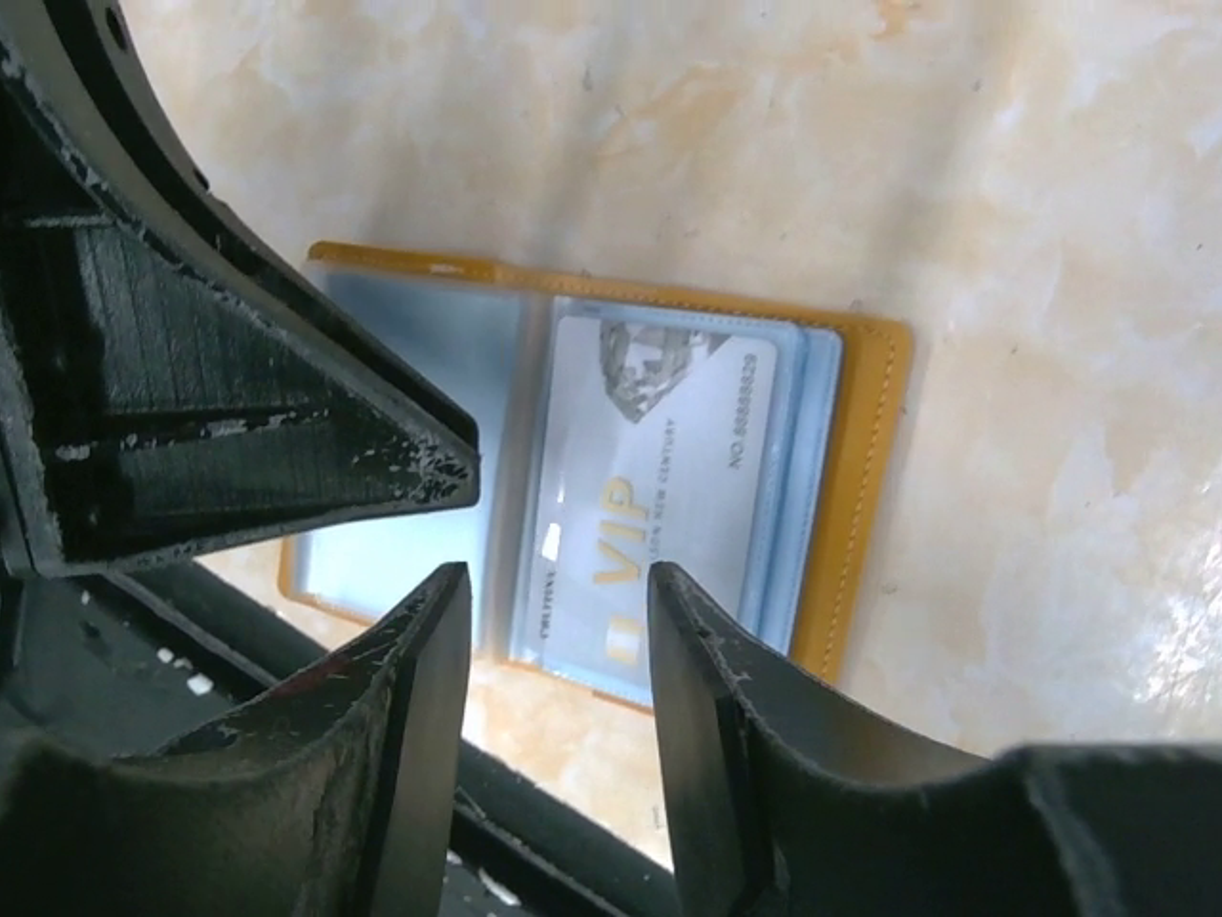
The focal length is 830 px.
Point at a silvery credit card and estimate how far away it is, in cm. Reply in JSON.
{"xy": [661, 390], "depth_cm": 18.8}
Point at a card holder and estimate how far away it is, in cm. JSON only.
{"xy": [464, 314], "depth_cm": 21.5}
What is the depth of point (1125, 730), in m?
0.17
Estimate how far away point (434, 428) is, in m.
0.17
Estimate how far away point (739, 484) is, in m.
0.18
